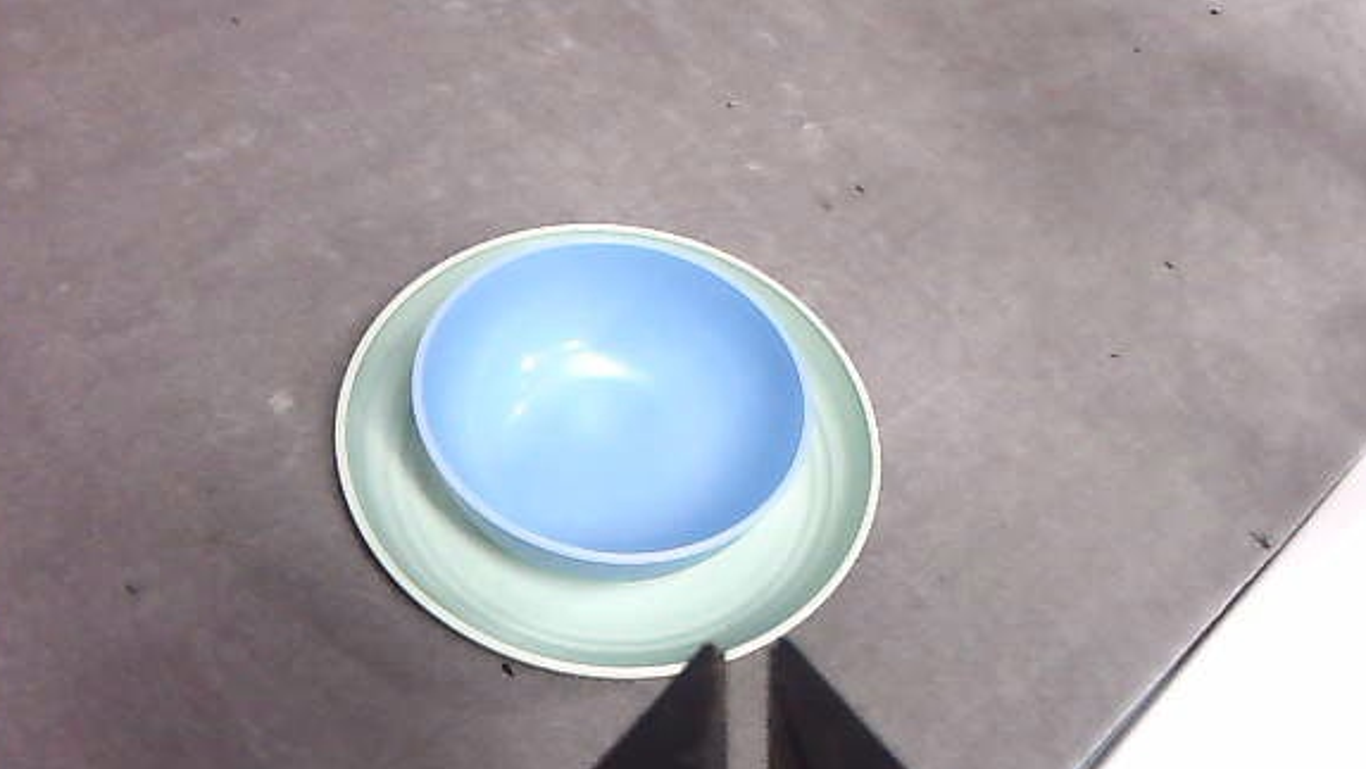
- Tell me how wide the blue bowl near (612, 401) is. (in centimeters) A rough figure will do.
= 14
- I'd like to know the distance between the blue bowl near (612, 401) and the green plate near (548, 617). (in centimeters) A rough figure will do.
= 10
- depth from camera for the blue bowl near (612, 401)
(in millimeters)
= 437
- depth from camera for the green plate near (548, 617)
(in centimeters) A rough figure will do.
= 38
